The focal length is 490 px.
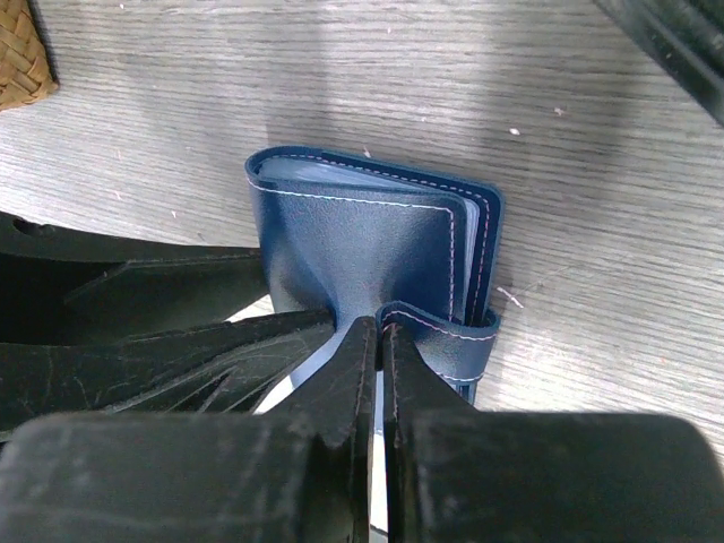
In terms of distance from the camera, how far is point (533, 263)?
138mm

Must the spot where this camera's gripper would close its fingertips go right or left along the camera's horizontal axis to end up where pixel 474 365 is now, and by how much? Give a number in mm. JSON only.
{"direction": "right", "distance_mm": 29}

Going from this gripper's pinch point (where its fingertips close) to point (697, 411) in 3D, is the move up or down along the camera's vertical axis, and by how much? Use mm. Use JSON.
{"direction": "down", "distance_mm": 23}

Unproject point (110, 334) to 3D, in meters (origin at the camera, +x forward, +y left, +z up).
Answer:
(0.153, 0.077, -0.019)

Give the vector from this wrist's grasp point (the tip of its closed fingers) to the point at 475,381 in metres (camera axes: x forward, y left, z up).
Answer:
(0.005, -0.030, -0.018)

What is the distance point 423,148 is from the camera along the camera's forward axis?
0.137 metres

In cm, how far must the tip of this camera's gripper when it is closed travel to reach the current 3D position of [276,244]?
4.4

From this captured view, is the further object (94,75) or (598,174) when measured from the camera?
(94,75)

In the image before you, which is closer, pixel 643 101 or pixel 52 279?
pixel 643 101

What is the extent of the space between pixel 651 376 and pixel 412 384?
0.088 meters

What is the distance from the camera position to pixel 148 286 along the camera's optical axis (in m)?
0.149

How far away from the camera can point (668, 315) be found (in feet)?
0.412

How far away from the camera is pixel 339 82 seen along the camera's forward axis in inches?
5.51

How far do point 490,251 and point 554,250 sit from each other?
0.018m

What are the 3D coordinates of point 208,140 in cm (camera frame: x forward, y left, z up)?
(17.9, 5.5, 4.7)

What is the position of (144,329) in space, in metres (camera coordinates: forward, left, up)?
(0.160, 0.069, -0.019)

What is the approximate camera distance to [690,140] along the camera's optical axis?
4.04 inches

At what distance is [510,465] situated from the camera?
3.1cm

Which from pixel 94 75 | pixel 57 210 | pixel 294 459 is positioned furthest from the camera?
pixel 57 210

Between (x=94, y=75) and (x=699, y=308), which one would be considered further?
(x=94, y=75)

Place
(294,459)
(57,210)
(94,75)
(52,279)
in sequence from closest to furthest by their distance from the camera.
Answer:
(294,459)
(52,279)
(94,75)
(57,210)

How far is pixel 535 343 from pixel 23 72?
211 millimetres

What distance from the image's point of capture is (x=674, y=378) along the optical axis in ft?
0.438

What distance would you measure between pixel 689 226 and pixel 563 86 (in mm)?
45

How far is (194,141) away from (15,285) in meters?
0.080

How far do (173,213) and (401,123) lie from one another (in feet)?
0.393

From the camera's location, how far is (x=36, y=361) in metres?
0.103
